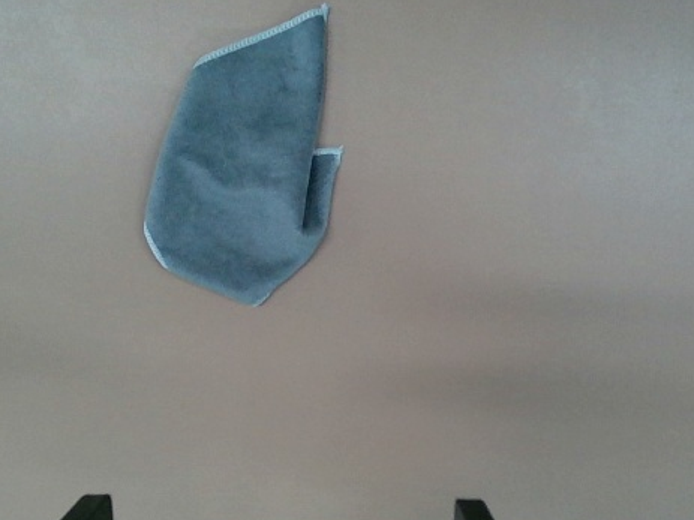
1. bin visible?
No.
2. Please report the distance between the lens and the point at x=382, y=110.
That's 560 millimetres.
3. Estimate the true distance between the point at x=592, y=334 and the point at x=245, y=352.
They're about 365 millimetres apart.
